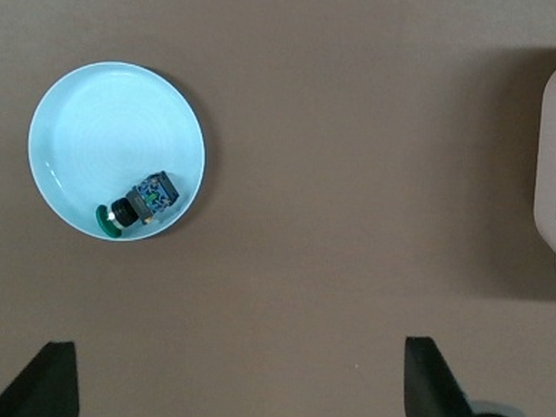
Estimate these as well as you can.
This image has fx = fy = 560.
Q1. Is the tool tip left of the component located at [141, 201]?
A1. nope

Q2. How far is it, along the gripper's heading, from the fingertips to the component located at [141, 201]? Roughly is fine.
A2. 0.39 m

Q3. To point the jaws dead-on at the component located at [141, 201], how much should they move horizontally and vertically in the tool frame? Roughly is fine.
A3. left: 0.13 m; down: 0.03 m

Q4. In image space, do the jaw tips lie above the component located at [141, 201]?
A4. nope

